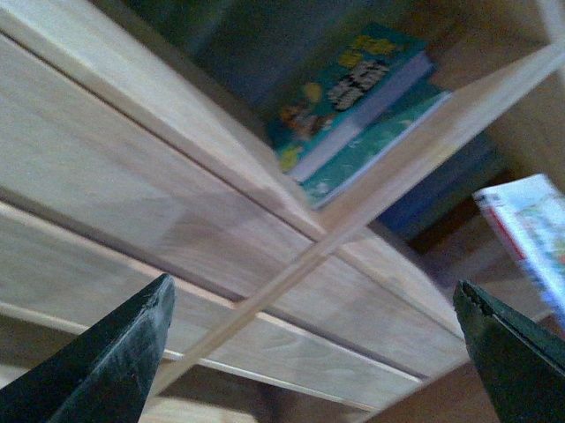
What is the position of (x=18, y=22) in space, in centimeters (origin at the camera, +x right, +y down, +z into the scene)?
(-19.5, -14.3, 25.8)

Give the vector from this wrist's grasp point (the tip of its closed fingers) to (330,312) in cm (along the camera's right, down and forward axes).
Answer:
(7.1, 13.8, 47.6)

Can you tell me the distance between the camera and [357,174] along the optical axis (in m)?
0.47

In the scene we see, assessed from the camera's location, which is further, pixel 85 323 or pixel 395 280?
pixel 395 280

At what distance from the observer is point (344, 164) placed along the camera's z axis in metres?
0.49

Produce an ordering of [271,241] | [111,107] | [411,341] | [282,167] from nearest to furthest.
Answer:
1. [111,107]
2. [271,241]
3. [282,167]
4. [411,341]

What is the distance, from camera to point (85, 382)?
0.203 ft

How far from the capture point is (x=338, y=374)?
71.7cm

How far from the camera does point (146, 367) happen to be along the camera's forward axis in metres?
0.09

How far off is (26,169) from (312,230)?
31.1 centimetres

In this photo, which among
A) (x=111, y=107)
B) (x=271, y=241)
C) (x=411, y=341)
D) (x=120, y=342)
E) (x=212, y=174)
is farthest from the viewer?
(x=411, y=341)

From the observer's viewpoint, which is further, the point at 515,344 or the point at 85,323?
the point at 85,323

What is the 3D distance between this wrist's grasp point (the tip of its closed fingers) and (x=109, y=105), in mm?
286

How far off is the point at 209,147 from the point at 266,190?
3.18 inches

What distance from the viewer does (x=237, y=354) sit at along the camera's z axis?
593 mm

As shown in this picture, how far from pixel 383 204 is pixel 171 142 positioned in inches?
10.51

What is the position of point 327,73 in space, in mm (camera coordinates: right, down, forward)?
(75, -236, 583)

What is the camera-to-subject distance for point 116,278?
0.43 meters

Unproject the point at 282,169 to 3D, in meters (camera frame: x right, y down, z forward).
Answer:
(0.002, -0.068, 0.518)

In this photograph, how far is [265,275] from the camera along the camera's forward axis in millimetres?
483

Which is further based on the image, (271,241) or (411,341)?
(411,341)

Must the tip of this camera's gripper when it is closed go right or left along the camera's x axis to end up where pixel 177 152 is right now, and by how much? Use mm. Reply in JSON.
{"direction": "left", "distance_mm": 112}

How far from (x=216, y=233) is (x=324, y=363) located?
40.1 centimetres

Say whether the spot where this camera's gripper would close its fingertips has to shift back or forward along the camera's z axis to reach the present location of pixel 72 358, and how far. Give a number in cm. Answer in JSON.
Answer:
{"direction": "back", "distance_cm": 3.6}

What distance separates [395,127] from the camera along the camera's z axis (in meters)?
0.46

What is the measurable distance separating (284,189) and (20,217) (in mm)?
293

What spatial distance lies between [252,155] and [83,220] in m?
0.21
